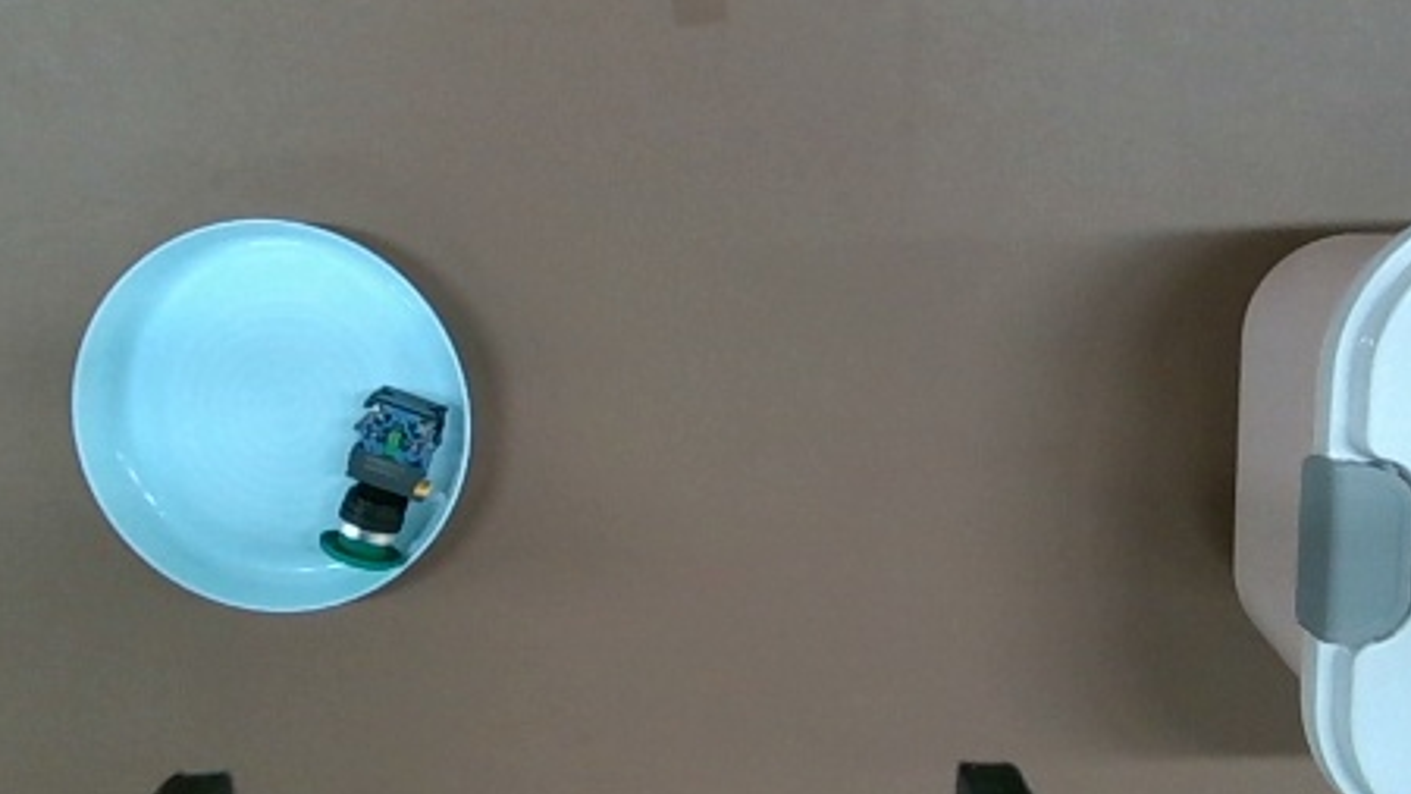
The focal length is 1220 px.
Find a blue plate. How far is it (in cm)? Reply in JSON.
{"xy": [236, 349], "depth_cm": 56.7}
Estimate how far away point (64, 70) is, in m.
0.551
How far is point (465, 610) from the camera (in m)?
0.587
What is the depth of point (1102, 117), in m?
0.542
